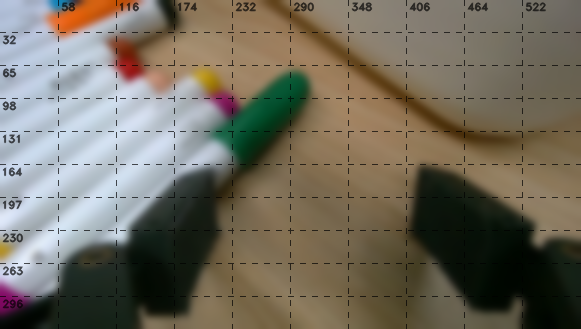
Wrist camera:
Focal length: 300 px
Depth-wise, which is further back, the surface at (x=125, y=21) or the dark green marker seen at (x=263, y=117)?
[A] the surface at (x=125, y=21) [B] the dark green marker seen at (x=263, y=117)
[A]
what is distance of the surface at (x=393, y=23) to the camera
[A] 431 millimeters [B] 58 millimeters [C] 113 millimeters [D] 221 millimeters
[C]
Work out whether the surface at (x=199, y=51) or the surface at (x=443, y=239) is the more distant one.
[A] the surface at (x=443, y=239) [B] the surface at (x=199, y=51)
[B]
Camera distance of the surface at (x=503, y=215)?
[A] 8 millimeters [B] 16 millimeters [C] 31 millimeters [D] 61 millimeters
[D]
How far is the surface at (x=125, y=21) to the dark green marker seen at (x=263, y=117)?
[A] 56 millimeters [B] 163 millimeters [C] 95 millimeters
[C]
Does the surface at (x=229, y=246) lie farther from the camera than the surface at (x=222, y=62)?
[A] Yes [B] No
[B]
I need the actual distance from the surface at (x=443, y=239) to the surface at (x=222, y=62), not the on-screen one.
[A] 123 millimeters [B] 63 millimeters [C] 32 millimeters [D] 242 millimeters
[A]
